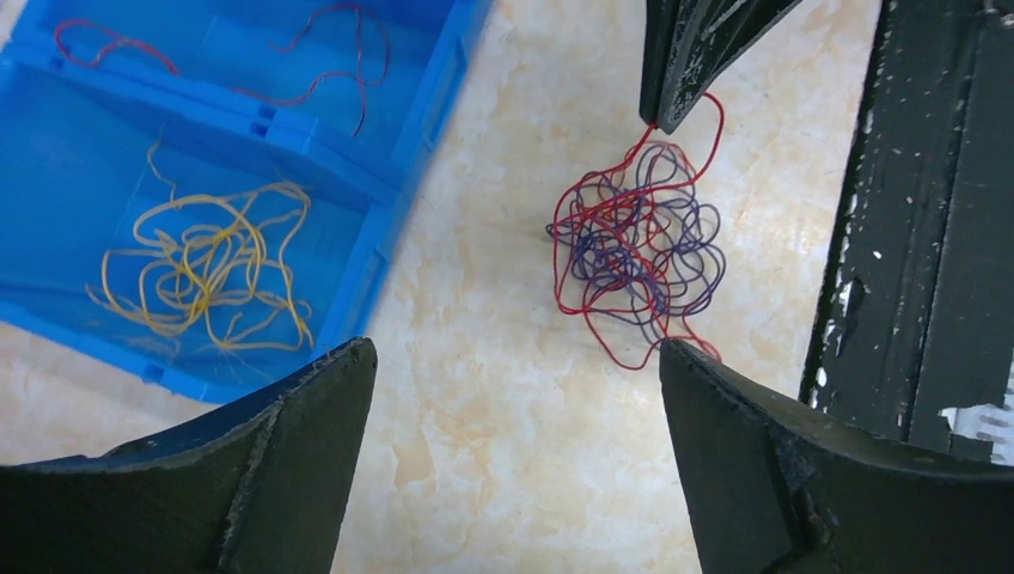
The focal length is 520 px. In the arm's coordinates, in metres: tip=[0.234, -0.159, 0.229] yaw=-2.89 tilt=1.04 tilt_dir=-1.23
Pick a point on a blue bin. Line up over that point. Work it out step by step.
Blue bin: pixel (86, 120)
Where the gripper would land: (560, 365)
Gap right in the picture ≈ -0.306 m
Gap up in the picture ≈ 0.158 m
Picture right, in the arm's axes = (cos(yaw), sin(yaw)) = (cos(-2.89), sin(-2.89)) = (-0.969, -0.249)
Picture up, in the arm's axes = (-sin(yaw), cos(yaw)) = (0.249, -0.969)
Move = gap right × picture right + gap up × picture up = -0.306 × (-0.969, -0.249) + 0.158 × (0.249, -0.969) = (0.336, -0.077) m
Goal = tip + move = (0.234, -0.159) + (0.336, -0.077) = (0.570, -0.236) m
Length of the move = √(0.336² + (-0.077)²) = 0.345 m
Already lined up (within 0.02 m)? 0.345 ≥ 0.02, so no
